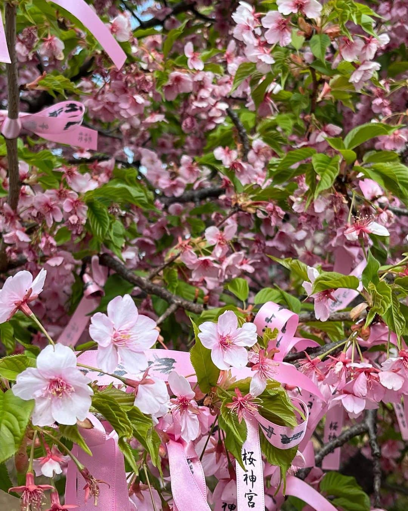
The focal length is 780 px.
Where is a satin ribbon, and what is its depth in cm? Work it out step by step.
Pixel: (84, 308)
Opposite edges: (67, 345), (97, 256)
Span in pixels = √((97 - 67)² + (345 - 256)²) = 94 px
Physical span ≈ 6.9 cm
Distance = focal length × physical span / span in pixels = 780 × 6.9 / 94 = 57.3 cm
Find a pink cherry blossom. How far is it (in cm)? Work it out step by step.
Pixel: (55, 387)
Opposite edges: (43, 349), (68, 424)
Span in pixels = √((68 - 43)² + (424 - 349)²) = 79 px
Physical span ≈ 3.2 cm
Distance = focal length × physical span / span in pixels = 780 × 3.2 / 79 = 31.6 cm
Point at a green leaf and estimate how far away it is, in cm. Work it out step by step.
Pixel: (203, 364)
Opposite edges: (191, 319), (209, 391)
Span in pixels = √((209 - 191)² + (391 - 319)²) = 74 px
Physical span ≈ 3.5 cm
Distance = focal length × physical span / span in pixels = 780 × 3.5 / 74 = 36.9 cm
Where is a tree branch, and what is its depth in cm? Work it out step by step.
Pixel: (149, 285)
Opposite edges: (99, 257), (200, 312)
Span in pixels = √((200 - 99)² + (312 - 257)²) = 115 px
Physical span ≈ 8.5 cm
Distance = focal length × physical span / span in pixels = 780 × 8.5 / 115 = 57.7 cm
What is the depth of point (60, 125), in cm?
53.4
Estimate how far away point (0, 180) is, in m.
0.578
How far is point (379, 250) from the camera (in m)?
0.552
